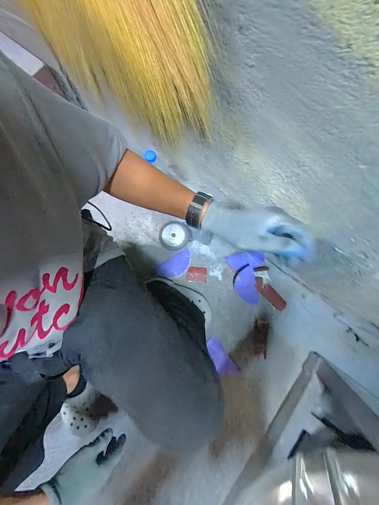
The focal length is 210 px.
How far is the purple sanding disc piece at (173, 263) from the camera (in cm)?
76.1
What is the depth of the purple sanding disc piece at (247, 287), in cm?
73.6
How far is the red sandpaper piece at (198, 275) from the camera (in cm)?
76.4
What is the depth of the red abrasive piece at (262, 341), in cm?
71.1
